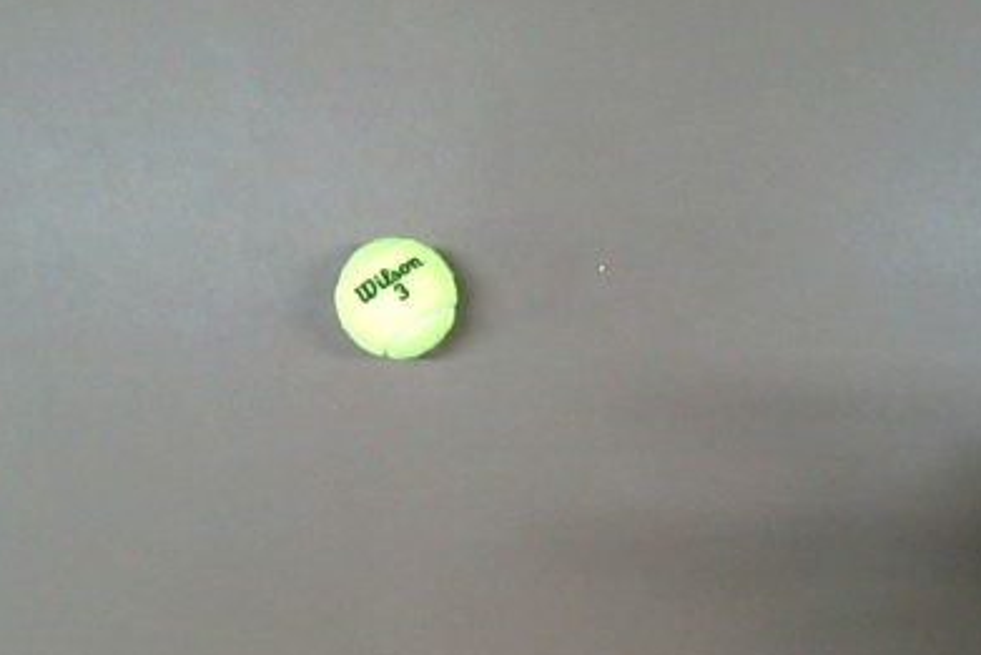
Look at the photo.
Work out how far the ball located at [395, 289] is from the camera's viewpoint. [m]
0.530
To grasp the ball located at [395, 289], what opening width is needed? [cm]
6.7
